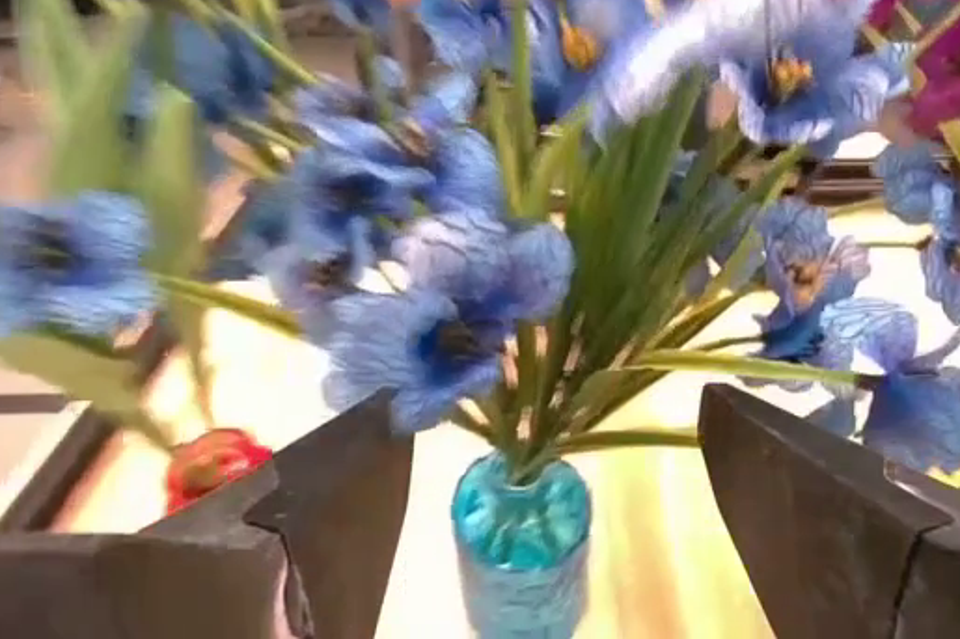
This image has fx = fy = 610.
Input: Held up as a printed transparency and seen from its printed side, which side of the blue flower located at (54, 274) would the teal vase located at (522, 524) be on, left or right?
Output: Right
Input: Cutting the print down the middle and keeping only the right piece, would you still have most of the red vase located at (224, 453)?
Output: No
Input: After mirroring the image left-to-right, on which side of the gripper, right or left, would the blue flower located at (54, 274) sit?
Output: Right
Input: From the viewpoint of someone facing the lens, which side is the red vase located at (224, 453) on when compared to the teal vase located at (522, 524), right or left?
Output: Right
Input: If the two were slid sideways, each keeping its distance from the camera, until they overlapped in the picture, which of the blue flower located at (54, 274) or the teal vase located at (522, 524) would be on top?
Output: The blue flower
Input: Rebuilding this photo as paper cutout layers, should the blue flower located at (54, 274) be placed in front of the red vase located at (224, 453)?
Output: Yes
